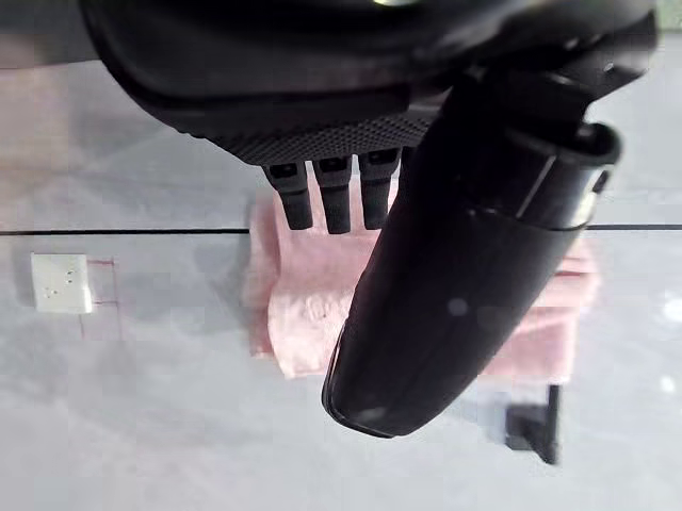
1. How much distance lies between point x=149, y=352 and point x=419, y=471, point to point (centimeters)? Round it. Number only.
38
2. Identify whichever of point x=77, y=344 and point x=419, y=471 lies farther from the camera.
point x=77, y=344
3. Based on this photo, what's the distance between point x=163, y=314 and point x=115, y=161 (centimeters)? Round it. Number only.
22
4. Find the distance between point x=77, y=344 and point x=54, y=231. Use centimeters. Round it. Number only.
17
